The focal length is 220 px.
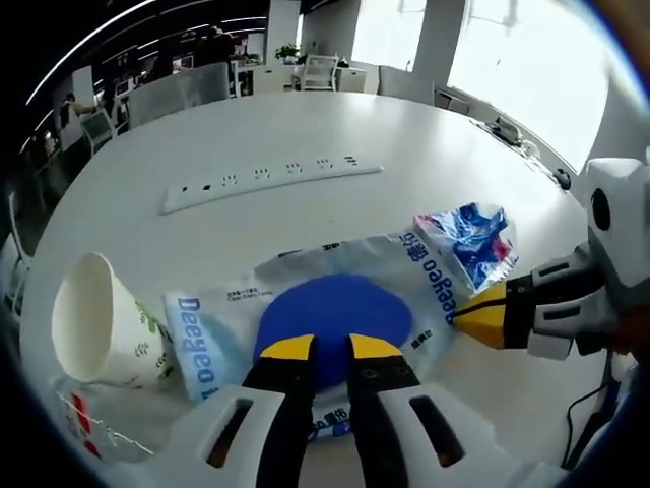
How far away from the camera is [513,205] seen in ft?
0.99

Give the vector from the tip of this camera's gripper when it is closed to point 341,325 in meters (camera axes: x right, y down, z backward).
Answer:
(0.009, 0.002, -0.004)

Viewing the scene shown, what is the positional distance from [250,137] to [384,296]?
33.4 centimetres

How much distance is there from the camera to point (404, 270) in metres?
0.16

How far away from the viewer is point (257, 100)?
1.718ft

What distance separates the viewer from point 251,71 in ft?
6.29

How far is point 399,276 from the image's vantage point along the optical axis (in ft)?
0.52

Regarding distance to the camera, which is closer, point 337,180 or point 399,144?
point 337,180

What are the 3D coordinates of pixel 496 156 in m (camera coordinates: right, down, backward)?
(0.540, -0.282, -0.509)

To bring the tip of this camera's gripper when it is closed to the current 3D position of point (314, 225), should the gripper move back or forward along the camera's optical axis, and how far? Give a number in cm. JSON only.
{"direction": "forward", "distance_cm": 7.7}

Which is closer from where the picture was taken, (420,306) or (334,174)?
(420,306)

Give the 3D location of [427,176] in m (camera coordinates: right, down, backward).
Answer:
(0.147, -0.101, -0.298)

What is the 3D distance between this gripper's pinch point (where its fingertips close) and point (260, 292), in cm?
5.1

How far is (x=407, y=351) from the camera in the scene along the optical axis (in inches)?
4.88

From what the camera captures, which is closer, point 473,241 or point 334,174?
point 473,241

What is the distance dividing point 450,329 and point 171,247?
251 mm

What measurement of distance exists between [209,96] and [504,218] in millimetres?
930

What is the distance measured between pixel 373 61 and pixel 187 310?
397.4 centimetres

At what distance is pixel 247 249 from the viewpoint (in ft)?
0.57

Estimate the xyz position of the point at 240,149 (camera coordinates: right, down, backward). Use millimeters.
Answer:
(-142, -143, -291)

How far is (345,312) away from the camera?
13.4 centimetres

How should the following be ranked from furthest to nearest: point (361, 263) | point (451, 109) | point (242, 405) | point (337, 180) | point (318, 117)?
point (451, 109) > point (318, 117) > point (337, 180) > point (361, 263) > point (242, 405)

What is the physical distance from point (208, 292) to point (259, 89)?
2.97 metres

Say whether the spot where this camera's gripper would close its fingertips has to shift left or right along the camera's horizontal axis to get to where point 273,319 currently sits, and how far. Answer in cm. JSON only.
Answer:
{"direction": "left", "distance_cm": 3.4}

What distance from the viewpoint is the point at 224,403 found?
0.159 ft

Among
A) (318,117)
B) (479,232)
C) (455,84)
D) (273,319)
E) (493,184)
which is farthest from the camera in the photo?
(455,84)

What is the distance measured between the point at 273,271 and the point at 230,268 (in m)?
0.04
